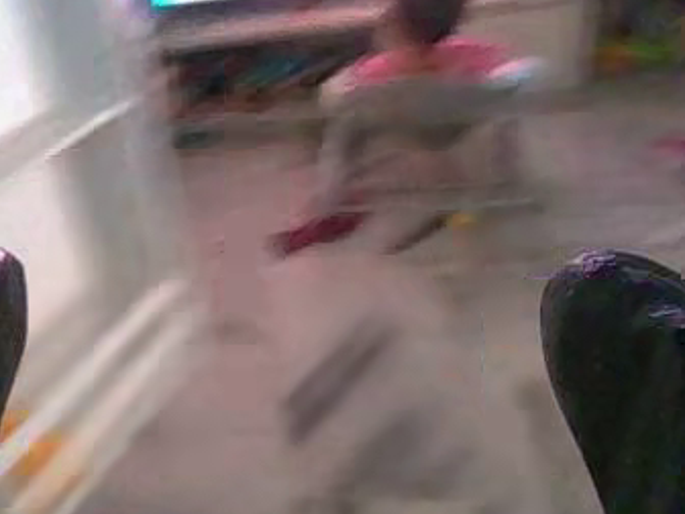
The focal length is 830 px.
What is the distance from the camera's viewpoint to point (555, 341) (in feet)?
0.341

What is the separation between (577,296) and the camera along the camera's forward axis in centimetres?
9.9

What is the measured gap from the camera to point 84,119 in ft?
2.638

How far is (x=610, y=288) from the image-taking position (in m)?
0.092

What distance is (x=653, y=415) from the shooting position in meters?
0.083

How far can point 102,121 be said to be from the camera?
79.9 cm
